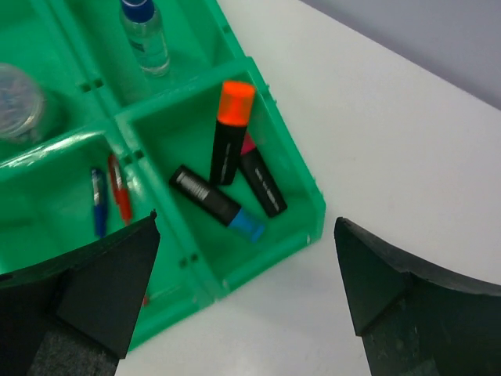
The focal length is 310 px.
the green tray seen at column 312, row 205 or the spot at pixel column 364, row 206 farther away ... The spot at pixel column 364, row 206
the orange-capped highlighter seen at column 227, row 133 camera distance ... 271 mm
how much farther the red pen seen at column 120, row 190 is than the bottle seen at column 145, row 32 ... 51 mm
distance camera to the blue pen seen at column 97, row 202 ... 284 mm
